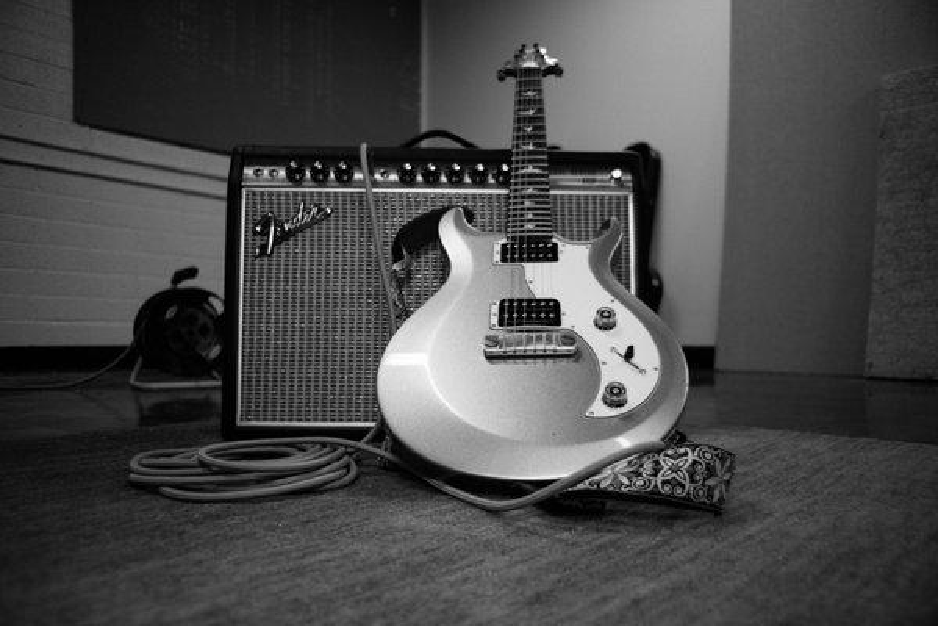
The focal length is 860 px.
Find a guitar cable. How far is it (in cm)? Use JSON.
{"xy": [316, 454], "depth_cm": 110.7}
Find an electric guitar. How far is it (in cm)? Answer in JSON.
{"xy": [529, 335], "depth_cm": 106.0}
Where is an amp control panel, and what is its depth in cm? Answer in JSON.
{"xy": [422, 171], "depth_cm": 130.3}
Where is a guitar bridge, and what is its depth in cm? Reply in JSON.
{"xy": [530, 345], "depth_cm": 105.1}
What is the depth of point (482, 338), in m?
1.06
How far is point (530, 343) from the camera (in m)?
1.05
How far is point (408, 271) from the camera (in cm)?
127.0
